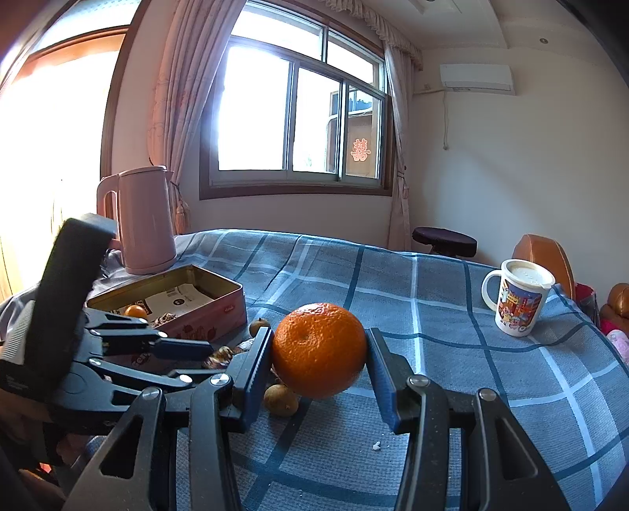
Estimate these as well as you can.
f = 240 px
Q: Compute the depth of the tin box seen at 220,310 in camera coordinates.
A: 261 mm
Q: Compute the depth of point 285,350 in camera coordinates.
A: 99 mm
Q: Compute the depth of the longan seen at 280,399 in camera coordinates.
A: 168 mm
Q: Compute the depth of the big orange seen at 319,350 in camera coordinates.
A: 95 mm
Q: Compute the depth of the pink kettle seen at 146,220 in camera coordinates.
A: 405 mm
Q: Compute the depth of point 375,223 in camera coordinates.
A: 2204 mm
